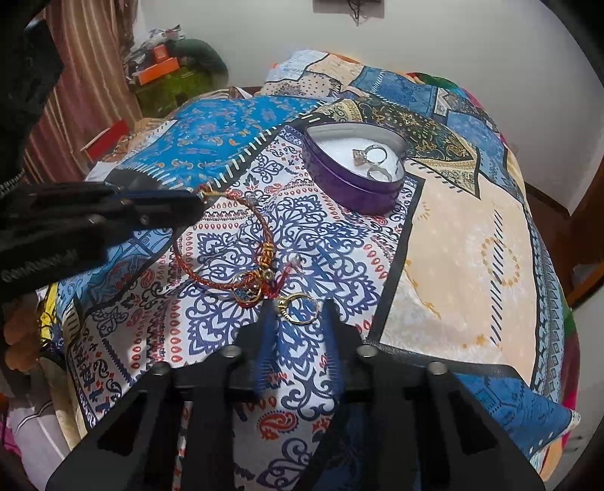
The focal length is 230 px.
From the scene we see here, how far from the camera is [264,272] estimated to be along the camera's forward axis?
142mm

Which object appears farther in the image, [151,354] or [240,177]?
[240,177]

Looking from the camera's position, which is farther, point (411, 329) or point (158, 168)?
point (158, 168)

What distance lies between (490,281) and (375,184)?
13.4 centimetres

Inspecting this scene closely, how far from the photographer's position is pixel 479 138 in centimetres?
42.8

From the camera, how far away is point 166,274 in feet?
0.51

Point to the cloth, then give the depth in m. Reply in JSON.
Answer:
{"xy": [223, 257], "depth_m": 0.152}

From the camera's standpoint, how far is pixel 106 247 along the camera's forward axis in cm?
6.2

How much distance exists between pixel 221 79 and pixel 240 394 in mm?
1974

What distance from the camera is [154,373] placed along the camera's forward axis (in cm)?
6.2

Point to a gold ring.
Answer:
(298,308)

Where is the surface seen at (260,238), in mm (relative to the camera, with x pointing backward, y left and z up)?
(-161, 24, 8)

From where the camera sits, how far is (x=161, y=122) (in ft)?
2.57

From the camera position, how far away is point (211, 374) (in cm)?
6.6

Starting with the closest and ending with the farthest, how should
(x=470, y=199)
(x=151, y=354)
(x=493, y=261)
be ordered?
(x=151, y=354) → (x=493, y=261) → (x=470, y=199)

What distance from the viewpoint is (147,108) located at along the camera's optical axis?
124.8 centimetres

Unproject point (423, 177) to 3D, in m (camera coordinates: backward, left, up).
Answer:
(-0.212, -0.137, 0.077)

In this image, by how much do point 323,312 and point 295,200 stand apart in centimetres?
9.8

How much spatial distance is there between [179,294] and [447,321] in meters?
0.15
